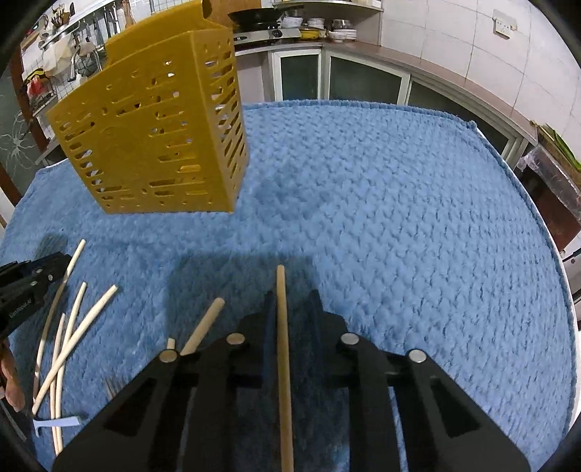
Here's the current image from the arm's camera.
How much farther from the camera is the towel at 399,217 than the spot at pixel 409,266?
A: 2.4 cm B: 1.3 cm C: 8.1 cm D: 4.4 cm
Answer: A
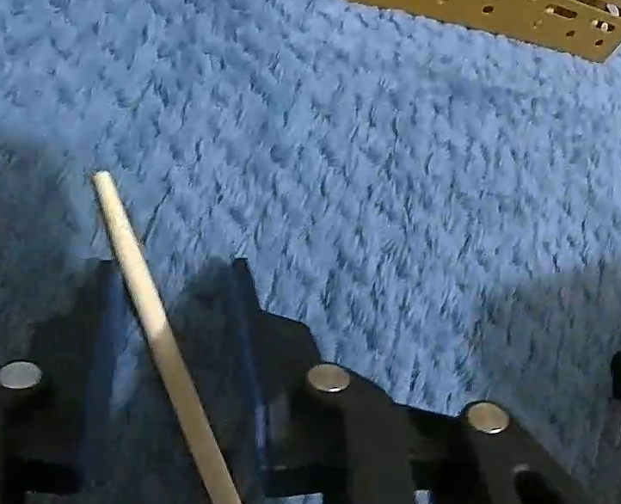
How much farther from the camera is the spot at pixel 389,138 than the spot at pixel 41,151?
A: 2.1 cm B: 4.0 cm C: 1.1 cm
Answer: B
